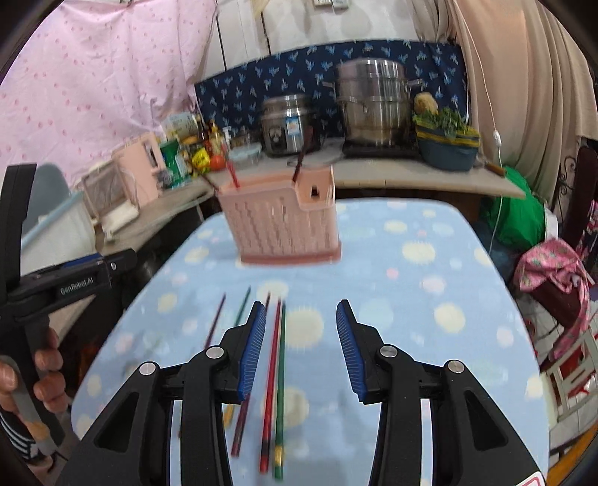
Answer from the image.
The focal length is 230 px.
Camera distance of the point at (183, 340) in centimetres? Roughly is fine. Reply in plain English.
I'd say 30 cm.
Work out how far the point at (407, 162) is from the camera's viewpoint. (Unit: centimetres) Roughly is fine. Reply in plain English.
It's roughly 71 cm from the lens.
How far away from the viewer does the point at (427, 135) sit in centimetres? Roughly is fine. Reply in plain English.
I'd say 58 cm.
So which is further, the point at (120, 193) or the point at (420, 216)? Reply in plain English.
the point at (120, 193)
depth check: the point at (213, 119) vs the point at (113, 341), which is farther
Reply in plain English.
The point at (213, 119).
